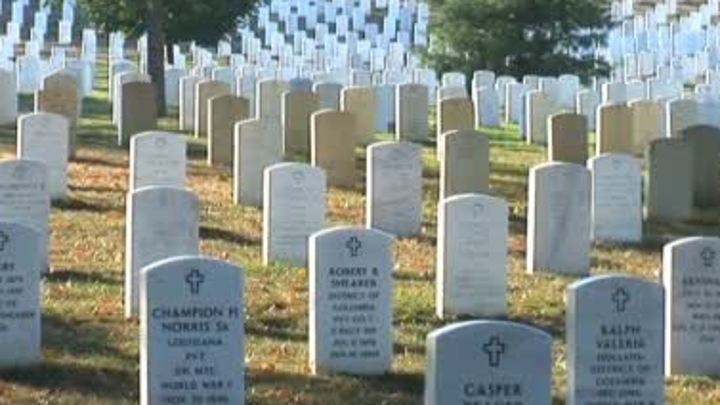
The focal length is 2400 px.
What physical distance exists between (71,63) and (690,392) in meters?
25.1

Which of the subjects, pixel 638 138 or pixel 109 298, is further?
pixel 638 138

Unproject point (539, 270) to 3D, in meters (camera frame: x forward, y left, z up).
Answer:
(19.30, -1.44, -0.54)

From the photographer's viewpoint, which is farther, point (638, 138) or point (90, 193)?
point (638, 138)

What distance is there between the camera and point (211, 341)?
12.6 meters

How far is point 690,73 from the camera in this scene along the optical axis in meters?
46.7

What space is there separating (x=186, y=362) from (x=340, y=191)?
40.4ft

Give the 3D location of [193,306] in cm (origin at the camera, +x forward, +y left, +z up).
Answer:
(1248, 86, -54)

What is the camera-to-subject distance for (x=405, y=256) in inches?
793

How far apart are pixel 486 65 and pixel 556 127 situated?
496 inches

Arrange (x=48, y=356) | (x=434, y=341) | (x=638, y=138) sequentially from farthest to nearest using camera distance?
(x=638, y=138) > (x=48, y=356) > (x=434, y=341)

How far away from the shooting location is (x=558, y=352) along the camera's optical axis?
1565cm

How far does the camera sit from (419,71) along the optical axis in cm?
3938

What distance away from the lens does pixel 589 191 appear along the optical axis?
19242 millimetres

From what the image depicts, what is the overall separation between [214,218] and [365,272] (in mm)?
7884

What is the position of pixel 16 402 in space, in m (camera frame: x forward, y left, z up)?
(13.63, 1.95, -1.13)

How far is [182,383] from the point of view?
12.6m

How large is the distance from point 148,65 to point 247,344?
20967 mm

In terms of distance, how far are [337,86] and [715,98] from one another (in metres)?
4.85

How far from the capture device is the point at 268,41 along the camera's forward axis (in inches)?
2209

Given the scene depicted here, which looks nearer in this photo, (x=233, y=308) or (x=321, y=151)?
(x=233, y=308)

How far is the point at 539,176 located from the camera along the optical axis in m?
19.0

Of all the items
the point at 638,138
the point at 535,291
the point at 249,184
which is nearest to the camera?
the point at 535,291
